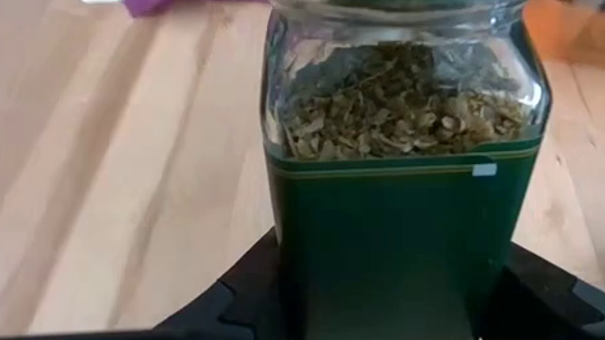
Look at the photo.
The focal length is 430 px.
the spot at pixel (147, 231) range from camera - 28.2 cm
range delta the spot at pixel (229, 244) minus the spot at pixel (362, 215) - 21.5 cm
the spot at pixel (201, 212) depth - 29.4 cm
